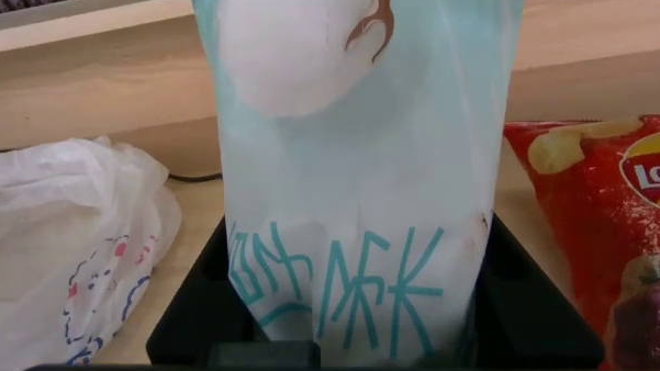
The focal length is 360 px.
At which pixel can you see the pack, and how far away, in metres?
(357, 176), 0.068 metres

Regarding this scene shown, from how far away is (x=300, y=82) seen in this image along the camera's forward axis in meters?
0.065

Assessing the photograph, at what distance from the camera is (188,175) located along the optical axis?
41.6 centimetres

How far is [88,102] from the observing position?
0.500 meters

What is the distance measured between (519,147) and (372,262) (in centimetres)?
24.7

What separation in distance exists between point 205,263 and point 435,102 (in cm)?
6.3

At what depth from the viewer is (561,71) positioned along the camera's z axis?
455 mm

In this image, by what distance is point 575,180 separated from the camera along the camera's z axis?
226 mm

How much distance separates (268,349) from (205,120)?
0.492 m

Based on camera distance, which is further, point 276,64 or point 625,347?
point 625,347

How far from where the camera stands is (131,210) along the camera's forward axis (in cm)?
29.4

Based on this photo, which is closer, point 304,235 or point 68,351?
point 304,235

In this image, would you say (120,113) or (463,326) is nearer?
(463,326)

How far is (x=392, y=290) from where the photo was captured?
2.81 inches

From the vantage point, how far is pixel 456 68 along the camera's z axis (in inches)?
2.55

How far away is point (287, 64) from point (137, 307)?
27.8 centimetres

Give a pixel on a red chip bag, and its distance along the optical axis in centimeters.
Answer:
(610,231), 20.0 centimeters

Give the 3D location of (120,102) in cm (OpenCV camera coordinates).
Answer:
(-29.5, -11.7, 50.1)

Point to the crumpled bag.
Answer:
(60,253)

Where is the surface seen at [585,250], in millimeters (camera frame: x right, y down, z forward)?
(151, 39, 212)
